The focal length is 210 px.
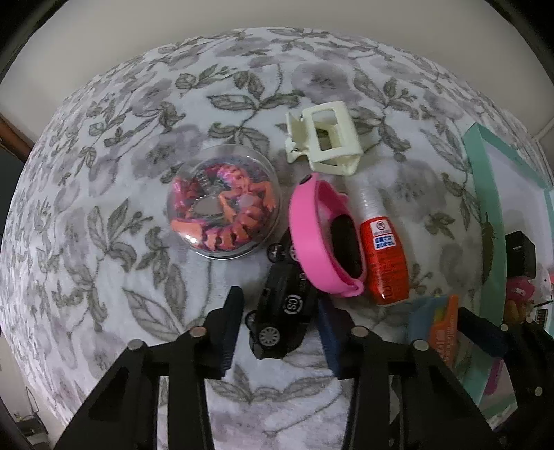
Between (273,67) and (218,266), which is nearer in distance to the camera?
(218,266)

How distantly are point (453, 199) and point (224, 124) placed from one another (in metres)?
0.21

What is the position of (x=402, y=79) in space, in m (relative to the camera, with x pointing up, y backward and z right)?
(0.199, -0.174, 0.158)

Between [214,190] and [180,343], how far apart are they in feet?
0.28

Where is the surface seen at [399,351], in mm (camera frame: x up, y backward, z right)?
(-46, -66, 49)

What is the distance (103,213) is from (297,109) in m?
0.20

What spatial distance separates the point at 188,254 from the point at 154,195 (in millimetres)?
61

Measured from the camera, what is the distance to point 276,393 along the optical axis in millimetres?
111

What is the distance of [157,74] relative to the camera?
0.663ft

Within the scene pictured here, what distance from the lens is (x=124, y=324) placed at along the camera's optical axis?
125 mm

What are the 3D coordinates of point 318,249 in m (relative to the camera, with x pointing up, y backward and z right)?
(-0.005, -0.089, 0.018)

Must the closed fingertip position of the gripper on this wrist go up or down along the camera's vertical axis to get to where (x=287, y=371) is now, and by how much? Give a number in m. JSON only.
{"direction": "down", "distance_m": 0.049}

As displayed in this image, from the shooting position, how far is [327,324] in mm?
86

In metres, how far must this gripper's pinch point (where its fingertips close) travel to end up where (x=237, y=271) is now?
0.03

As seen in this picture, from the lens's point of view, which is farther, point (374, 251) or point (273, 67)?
point (273, 67)

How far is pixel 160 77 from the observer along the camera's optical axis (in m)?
0.20

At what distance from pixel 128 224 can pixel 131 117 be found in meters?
0.15

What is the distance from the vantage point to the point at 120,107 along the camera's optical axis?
19.1 cm

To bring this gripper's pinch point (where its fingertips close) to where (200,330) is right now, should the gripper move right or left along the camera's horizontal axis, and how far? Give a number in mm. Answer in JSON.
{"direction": "left", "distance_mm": 30}

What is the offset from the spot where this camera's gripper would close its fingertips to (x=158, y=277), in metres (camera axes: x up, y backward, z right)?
(0.007, -0.002, -0.083)

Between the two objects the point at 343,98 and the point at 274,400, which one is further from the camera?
the point at 343,98

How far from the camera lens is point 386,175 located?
0.469 ft

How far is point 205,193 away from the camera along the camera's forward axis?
0.12m

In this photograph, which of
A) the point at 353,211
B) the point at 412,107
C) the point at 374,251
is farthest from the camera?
the point at 412,107

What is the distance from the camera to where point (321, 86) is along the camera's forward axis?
16.9cm

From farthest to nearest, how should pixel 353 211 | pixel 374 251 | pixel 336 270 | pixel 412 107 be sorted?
1. pixel 412 107
2. pixel 353 211
3. pixel 374 251
4. pixel 336 270

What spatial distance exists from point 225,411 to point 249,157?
17.5 cm
